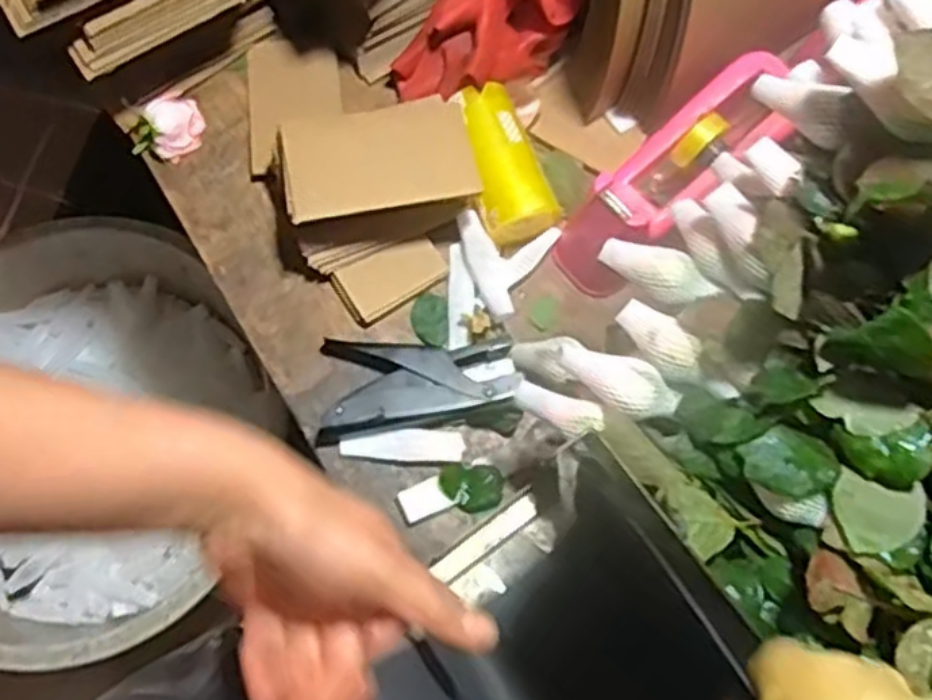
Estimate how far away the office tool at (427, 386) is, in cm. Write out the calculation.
Edge pixels: (320, 349), (511, 350)
Real size parallel to the image plane ≈ 14.1 cm
Size in pixels = √((511 − 320)² + (350 − 349)²) = 191 px
Focal length ≈ 870 px
Depth = focal length × real size / size in pixels = 870 × 14.1 / 191 = 64.2 cm
